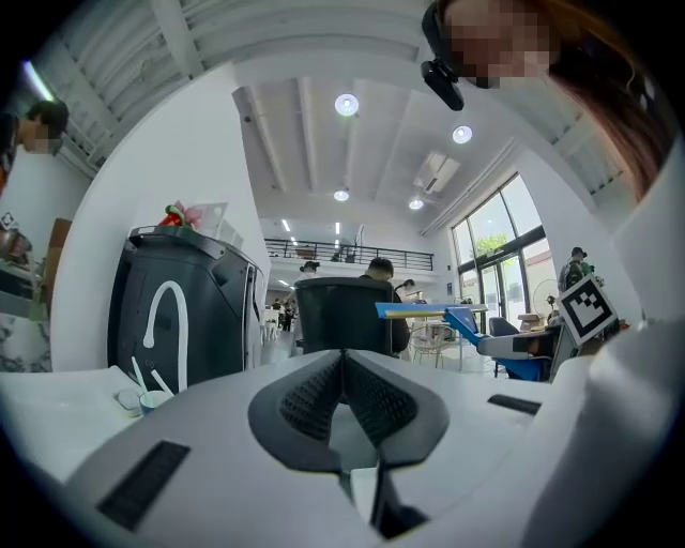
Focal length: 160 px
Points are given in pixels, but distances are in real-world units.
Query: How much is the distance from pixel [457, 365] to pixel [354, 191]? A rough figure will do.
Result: 6.9 m
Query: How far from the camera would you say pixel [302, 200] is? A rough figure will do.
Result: 6.4 m
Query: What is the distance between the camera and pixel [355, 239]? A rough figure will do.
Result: 7.0 m
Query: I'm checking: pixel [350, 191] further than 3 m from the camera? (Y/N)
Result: Y
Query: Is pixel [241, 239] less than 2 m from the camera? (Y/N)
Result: N
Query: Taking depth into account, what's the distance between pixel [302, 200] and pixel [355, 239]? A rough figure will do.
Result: 2.8 m
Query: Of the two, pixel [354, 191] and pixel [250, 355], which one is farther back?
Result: Pixel [354, 191]
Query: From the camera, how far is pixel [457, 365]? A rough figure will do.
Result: 2.4 m
